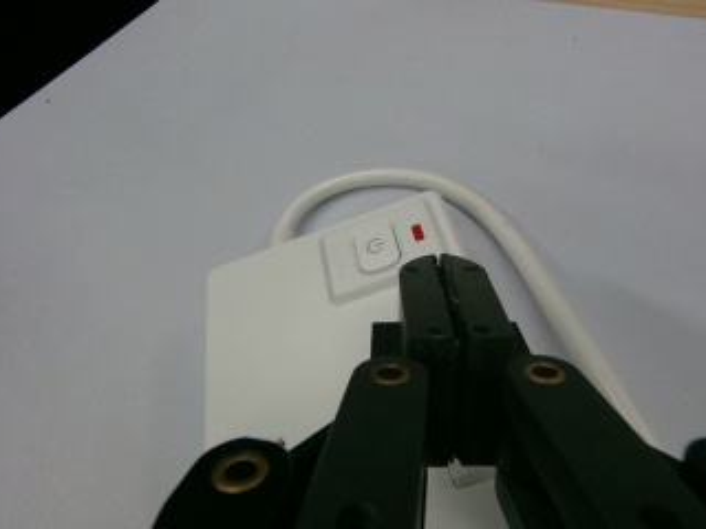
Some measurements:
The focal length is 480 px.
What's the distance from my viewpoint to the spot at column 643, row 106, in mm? 182 millimetres
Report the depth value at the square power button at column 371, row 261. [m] 0.145 metres
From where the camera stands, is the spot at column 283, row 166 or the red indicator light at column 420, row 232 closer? The red indicator light at column 420, row 232
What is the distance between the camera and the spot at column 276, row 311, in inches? 5.9 inches
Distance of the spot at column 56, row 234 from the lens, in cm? 25.6 centimetres
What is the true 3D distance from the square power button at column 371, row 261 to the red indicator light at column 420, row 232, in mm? 17 millimetres
